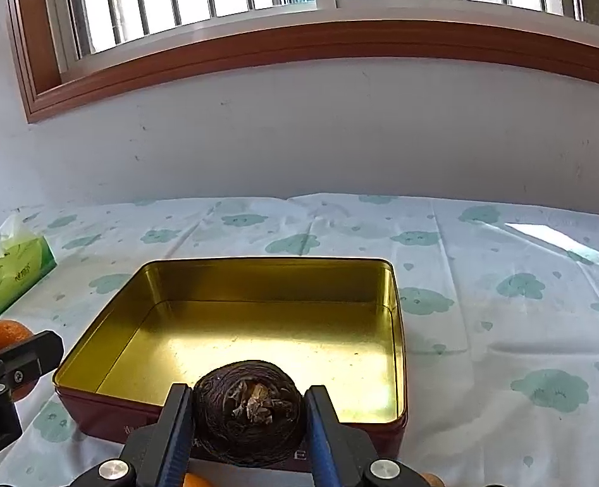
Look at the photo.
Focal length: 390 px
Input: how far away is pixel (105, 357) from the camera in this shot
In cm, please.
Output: Its depth is about 28.6 cm.
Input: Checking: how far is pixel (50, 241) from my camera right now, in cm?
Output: 58.0 cm or so.
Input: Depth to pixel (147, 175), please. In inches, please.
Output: Roughly 32.0 in from the viewpoint.
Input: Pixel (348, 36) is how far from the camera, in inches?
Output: Looks like 23.4 in.
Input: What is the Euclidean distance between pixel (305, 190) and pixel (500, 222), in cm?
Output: Somewhere around 37.4 cm.
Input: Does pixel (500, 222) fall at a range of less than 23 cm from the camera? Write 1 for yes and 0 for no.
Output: 0
